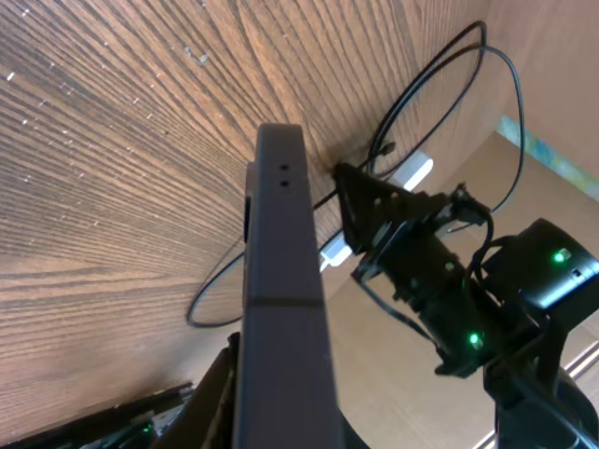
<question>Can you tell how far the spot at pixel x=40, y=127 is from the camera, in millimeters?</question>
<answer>154 millimeters</answer>
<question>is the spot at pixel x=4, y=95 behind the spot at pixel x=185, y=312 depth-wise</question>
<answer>no</answer>
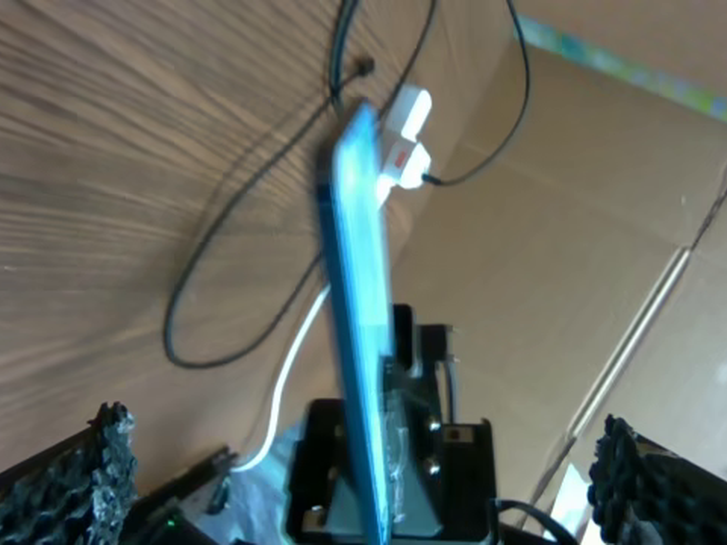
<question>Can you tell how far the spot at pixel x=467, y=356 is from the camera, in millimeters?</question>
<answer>949 millimeters</answer>
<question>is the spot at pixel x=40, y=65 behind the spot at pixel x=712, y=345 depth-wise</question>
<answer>no</answer>
